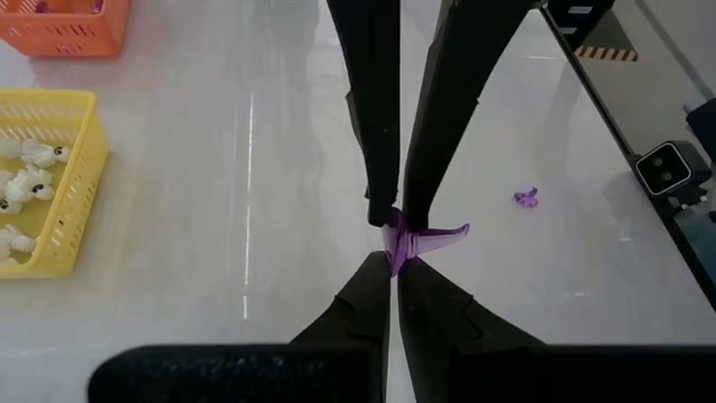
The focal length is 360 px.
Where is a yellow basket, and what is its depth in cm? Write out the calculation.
Location: (53, 116)
Opposite edges: (54, 91), (54, 277)
Span in pixels = 277 − 91 = 186 px
Actual span ≈ 14.8 cm
Distance = focal length × actual span ÷ span in pixels = 360 × 14.8 ÷ 186 = 28.6 cm
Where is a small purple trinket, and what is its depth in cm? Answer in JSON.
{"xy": [526, 199], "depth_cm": 36.4}
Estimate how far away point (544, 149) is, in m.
0.404
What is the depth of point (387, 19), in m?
0.076
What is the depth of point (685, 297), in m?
0.338
